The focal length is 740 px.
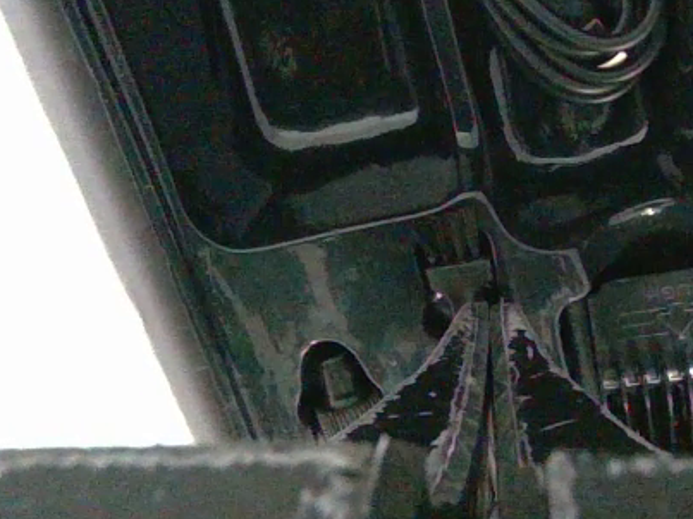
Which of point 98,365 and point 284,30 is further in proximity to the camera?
point 98,365

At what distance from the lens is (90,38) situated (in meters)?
0.135

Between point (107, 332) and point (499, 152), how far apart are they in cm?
11.0

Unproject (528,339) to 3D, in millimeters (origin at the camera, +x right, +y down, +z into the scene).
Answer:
(30, 13, 117)

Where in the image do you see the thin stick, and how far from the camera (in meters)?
(446, 76), 0.145 meters

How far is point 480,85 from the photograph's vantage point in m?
0.151

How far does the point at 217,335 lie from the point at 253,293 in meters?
0.012

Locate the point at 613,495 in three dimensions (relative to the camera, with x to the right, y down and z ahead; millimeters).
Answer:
(12, 10, 31)

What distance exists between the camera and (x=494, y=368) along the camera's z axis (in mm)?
105

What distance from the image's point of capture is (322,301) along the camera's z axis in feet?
0.493

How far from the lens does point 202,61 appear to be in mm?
169

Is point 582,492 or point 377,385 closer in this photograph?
point 582,492

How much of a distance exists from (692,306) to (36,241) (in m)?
0.151

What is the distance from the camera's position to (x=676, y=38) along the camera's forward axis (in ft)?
0.422

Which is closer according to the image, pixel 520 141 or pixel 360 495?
pixel 360 495

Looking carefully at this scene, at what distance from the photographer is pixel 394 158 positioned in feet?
0.563

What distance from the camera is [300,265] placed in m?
0.148

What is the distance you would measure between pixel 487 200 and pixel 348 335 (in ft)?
0.131
